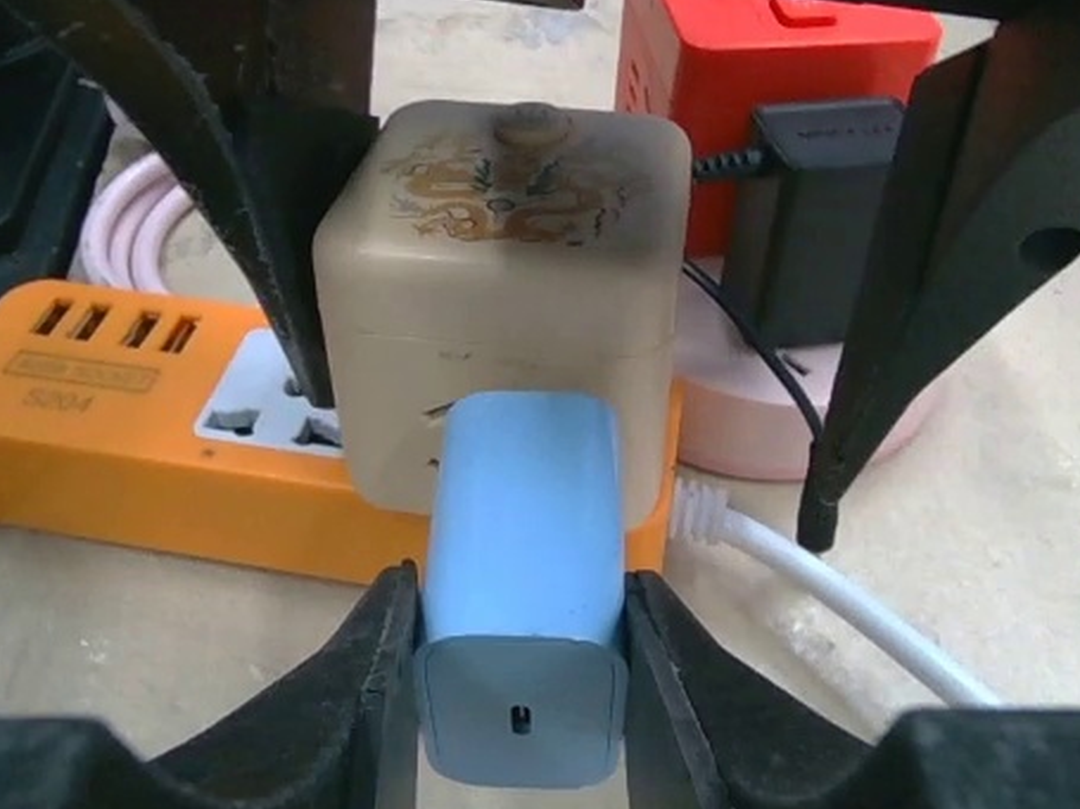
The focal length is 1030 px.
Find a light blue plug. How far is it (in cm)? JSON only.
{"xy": [528, 553], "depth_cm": 13.0}
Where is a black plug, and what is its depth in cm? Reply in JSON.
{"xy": [810, 221], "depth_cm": 21.3}
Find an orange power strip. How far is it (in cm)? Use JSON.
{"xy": [84, 432], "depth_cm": 20.9}
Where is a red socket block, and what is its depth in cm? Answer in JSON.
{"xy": [777, 67], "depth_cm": 21.9}
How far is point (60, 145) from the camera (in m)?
0.321
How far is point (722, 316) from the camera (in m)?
0.246
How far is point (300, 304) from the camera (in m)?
0.174
